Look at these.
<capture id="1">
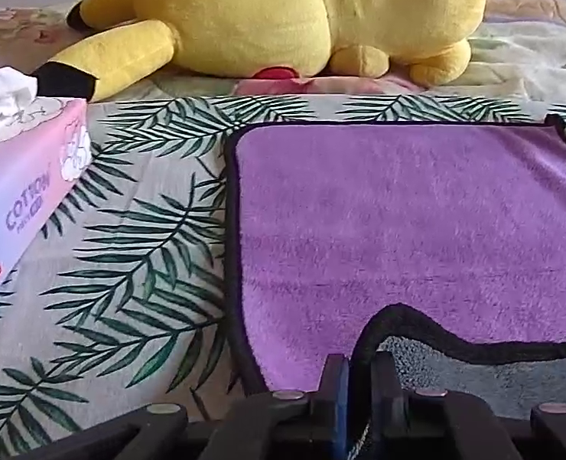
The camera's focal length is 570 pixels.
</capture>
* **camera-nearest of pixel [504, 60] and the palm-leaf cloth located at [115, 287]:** The palm-leaf cloth located at [115, 287]
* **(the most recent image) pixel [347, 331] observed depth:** 10 inches
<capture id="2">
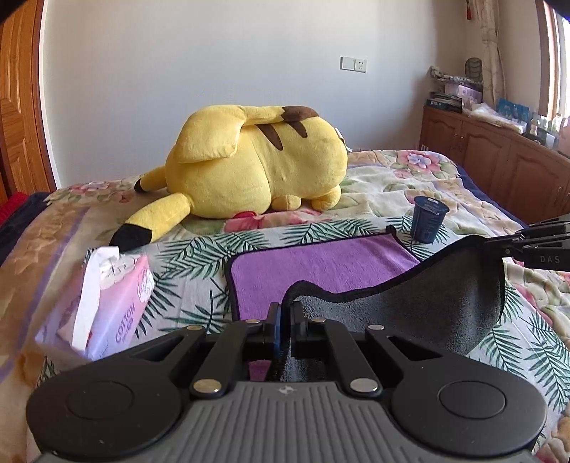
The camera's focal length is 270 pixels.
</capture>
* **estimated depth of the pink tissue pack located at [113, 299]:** 9 inches
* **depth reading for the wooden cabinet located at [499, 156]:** 39 inches
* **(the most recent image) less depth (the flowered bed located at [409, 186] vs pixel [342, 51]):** The flowered bed located at [409, 186]
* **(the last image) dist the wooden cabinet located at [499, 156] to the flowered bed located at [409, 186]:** 34 inches
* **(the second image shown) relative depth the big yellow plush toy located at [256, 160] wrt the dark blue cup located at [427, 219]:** 3 inches
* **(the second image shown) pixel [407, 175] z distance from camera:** 30 inches
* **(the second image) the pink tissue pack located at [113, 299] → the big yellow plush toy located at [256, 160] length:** 14 inches
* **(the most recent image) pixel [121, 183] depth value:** 26 inches
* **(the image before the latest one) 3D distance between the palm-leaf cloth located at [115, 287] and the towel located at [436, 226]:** 7 inches
